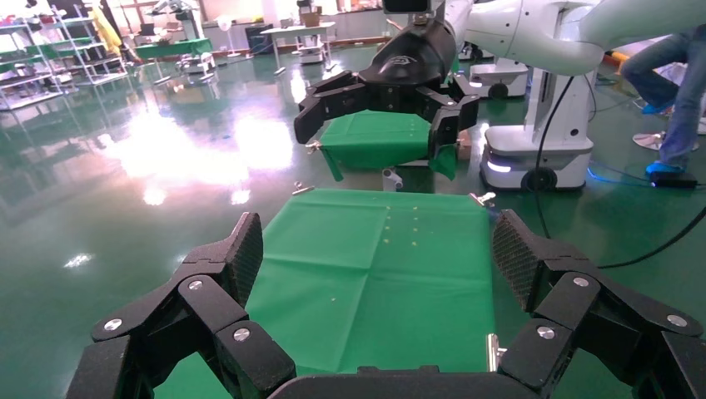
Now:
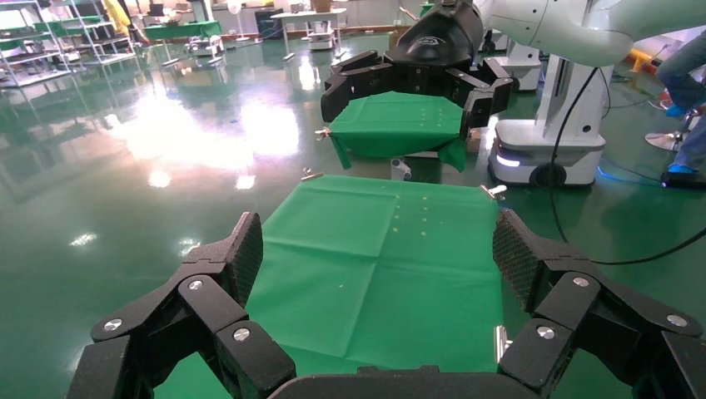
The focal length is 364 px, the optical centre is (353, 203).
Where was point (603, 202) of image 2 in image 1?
[594, 204]
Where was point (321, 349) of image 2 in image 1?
[315, 364]
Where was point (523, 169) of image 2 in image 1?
[514, 174]
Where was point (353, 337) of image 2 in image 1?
[346, 351]
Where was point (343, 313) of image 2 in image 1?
[336, 327]
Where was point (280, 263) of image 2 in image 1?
[272, 279]
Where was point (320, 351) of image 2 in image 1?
[313, 365]
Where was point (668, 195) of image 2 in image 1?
[657, 195]
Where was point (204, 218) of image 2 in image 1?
[199, 234]
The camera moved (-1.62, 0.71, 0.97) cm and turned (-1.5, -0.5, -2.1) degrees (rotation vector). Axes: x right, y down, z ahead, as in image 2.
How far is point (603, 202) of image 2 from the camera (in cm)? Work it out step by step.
In image 1: (594, 204)
Lens distortion: small
With the camera's turn undone = (594, 204) rotated by (1.5, 0.5, 2.1) degrees = (599, 203)
Shift in x = 599 - 603 = -4 px, too small to triangulate
Estimated depth ≈ 190.7 cm
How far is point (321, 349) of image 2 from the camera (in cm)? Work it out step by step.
In image 1: (315, 364)
Lens distortion: small
With the camera's turn undone = (315, 364) rotated by (1.5, 0.5, 2.1) degrees = (313, 351)
Shift in x = 313 - 321 = -8 px, too small to triangulate
Estimated depth ≈ 63.3 cm
